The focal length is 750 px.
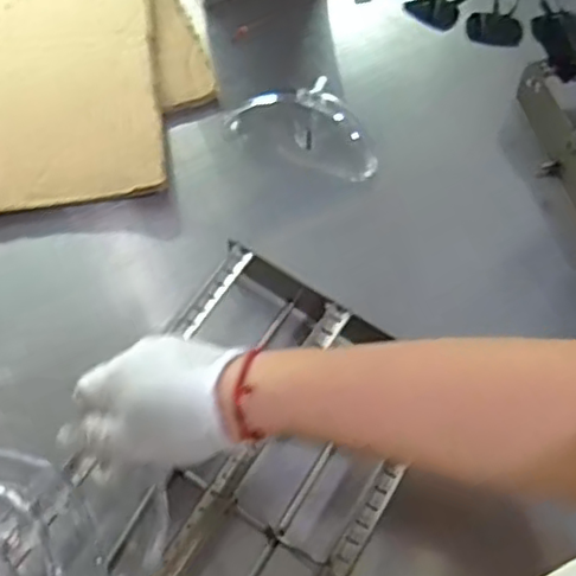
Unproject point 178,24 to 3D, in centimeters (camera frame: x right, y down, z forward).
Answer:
(-10.8, -25.9, 71.8)

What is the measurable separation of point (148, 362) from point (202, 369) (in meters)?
0.037

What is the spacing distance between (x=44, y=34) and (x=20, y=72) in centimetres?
4.8

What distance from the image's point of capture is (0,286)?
2.098 ft

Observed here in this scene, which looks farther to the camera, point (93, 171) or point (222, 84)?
point (222, 84)

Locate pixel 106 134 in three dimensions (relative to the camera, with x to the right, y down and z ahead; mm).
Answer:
(-161, -136, 659)

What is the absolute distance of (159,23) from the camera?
71.5 cm

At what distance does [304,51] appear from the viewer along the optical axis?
76.6 centimetres

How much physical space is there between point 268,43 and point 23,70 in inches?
9.59

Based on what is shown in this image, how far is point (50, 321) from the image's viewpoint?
65.5 cm

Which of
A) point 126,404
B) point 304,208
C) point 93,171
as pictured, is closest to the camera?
point 126,404

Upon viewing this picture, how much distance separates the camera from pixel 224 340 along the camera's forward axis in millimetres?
662

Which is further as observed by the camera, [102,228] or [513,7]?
[513,7]

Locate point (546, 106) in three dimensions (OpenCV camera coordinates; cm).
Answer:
(23.1, -16.3, 65.6)

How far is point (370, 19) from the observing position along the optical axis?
29.25 inches

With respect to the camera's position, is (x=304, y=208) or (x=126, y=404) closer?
(x=126, y=404)

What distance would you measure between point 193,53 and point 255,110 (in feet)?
0.281

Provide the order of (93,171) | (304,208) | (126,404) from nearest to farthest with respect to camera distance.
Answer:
(126,404), (93,171), (304,208)

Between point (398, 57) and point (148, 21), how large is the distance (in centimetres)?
24.6

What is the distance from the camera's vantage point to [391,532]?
657 millimetres

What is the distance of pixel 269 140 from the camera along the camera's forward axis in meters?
0.698

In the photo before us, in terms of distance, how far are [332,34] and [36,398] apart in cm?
44.4

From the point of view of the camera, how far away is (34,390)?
0.649 metres
